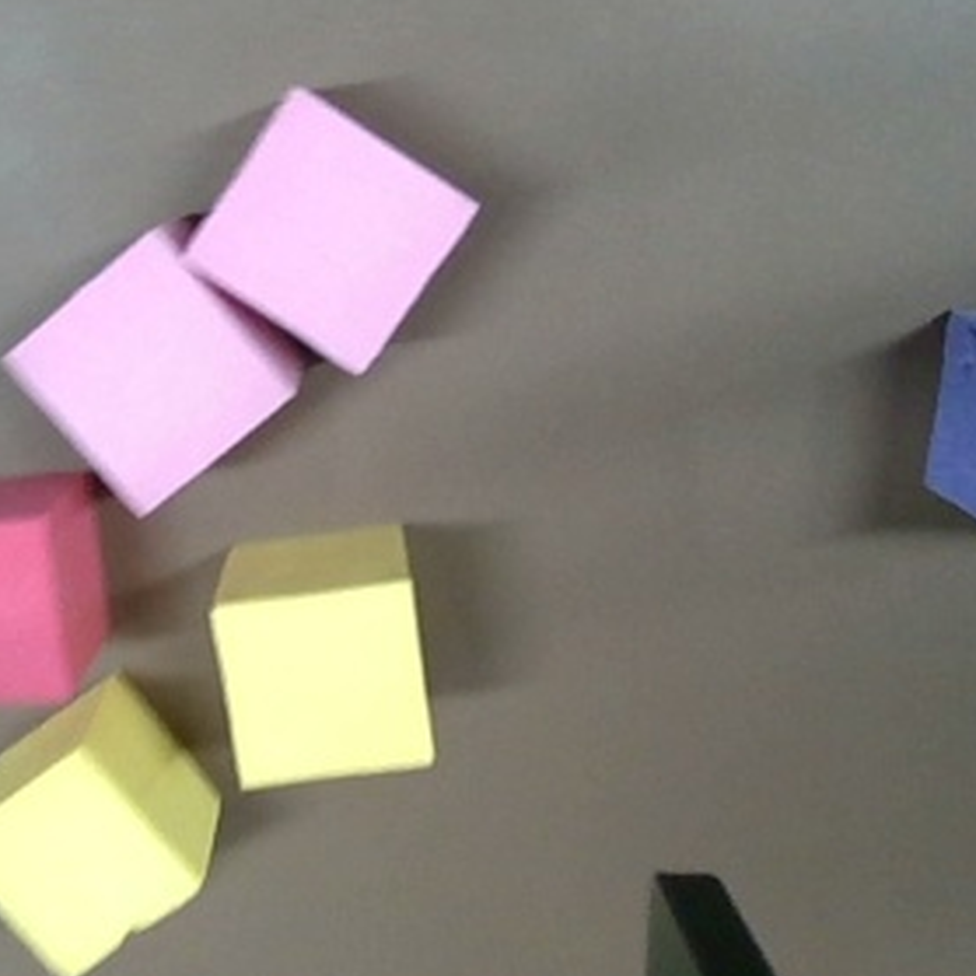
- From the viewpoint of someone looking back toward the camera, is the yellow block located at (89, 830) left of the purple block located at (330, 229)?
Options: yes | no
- no
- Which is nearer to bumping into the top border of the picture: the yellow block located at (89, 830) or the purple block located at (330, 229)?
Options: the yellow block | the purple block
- the purple block
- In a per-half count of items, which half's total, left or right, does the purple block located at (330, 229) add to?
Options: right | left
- left
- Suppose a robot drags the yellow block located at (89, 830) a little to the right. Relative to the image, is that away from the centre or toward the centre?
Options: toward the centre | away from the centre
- toward the centre
